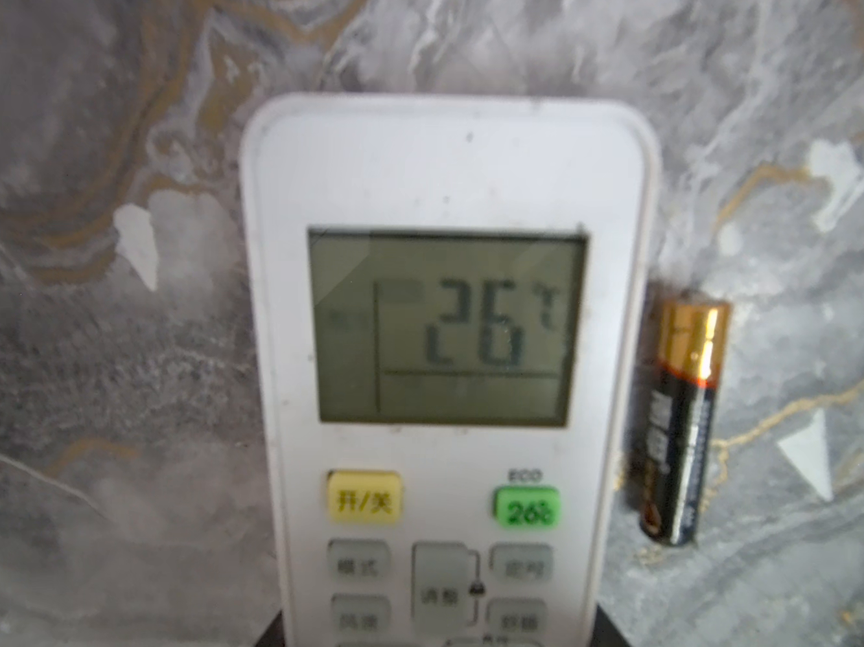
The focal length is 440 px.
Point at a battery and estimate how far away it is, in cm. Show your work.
Location: (695, 317)
Edge pixels: (659, 541), (696, 295)
Apparent size = √((696 - 659)² + (541 - 295)²) = 249 px
Physical size ≈ 4.3 cm
Depth = focal length · physical size / apparent size = 440 · 4.3 / 249 = 7.6 cm
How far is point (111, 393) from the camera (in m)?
0.08
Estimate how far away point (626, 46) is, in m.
0.07
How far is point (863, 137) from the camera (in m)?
0.07
